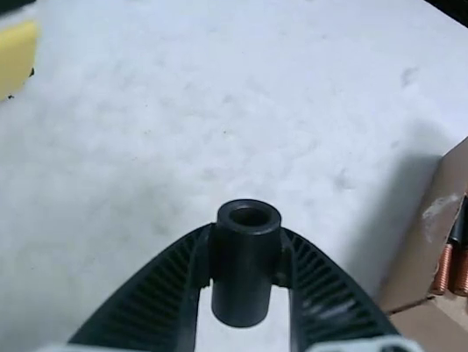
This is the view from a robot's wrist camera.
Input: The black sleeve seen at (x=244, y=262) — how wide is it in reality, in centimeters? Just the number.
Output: 2.2
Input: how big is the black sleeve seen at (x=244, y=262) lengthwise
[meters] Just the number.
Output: 0.040
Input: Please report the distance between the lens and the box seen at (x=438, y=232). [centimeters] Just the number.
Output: 20.0
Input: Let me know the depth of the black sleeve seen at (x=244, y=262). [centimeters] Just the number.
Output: 11.7
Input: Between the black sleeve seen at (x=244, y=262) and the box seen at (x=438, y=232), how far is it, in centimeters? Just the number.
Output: 12.6
